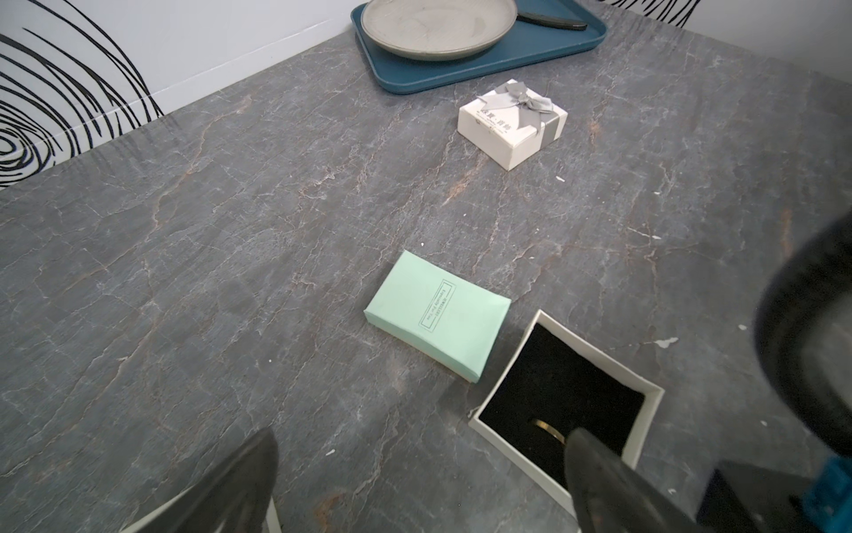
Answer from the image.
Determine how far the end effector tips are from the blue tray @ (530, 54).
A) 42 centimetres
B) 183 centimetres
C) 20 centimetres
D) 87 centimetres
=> A
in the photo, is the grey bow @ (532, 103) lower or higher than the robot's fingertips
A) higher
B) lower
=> A
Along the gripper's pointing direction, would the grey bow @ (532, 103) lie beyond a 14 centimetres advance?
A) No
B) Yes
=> B
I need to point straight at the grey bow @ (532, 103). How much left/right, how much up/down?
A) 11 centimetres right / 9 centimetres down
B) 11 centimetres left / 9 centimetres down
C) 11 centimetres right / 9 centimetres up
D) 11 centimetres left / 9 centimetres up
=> C
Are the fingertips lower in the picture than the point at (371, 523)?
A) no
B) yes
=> A
